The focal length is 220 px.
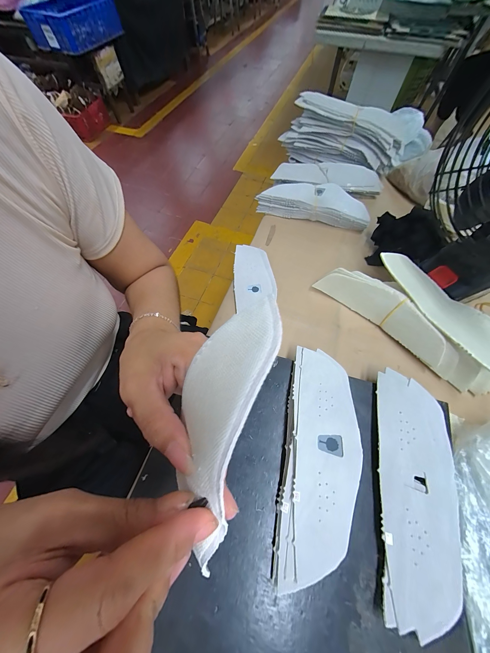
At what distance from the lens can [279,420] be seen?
9.89 inches

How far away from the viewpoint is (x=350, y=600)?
0.18 m

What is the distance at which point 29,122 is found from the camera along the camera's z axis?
0.14 metres

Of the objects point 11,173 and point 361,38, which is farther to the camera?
point 361,38

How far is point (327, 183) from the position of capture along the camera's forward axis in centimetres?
41.0

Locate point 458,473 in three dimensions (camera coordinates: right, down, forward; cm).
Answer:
(21.5, 14.8, 22.3)

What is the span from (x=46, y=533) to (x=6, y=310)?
15.6 centimetres

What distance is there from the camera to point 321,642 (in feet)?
0.57

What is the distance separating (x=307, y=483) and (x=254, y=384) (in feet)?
0.56

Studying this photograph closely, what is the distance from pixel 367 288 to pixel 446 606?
0.999 feet

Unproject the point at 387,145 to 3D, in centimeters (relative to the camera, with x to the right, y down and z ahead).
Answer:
(27.2, -34.5, 42.3)

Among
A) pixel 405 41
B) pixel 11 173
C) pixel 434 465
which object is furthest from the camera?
pixel 405 41

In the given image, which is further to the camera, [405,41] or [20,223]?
[405,41]

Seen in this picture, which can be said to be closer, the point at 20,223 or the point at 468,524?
the point at 20,223

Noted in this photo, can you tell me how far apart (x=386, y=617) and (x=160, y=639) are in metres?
0.18

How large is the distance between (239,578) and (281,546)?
4.6cm

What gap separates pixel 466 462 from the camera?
0.744ft

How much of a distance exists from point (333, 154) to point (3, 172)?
0.55m

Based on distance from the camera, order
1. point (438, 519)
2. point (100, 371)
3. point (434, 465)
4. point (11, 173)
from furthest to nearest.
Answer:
1. point (100, 371)
2. point (434, 465)
3. point (438, 519)
4. point (11, 173)

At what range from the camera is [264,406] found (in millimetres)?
258

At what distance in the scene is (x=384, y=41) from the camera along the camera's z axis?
1148mm

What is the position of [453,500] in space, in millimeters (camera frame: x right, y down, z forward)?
(194, 162, 206)

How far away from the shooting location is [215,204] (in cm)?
168.1
